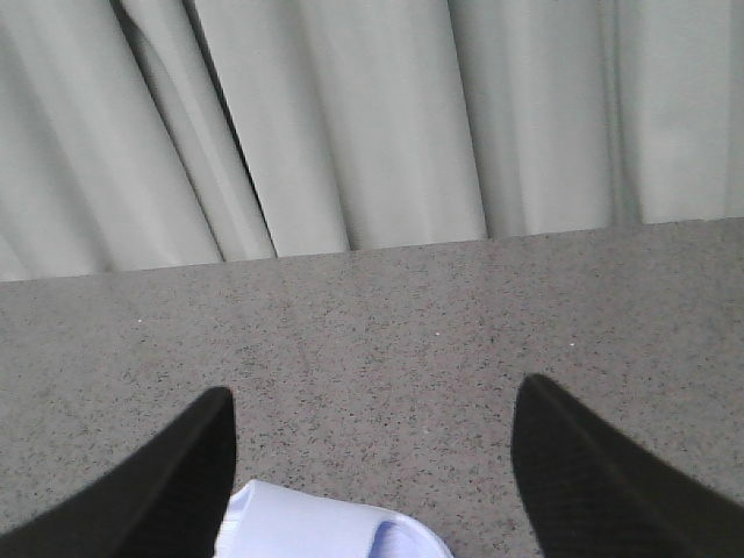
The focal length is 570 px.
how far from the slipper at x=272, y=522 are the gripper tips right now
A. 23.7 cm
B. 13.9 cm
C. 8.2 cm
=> A
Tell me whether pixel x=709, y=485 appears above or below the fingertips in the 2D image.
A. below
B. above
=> A
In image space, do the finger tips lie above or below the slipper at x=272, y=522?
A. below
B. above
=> B
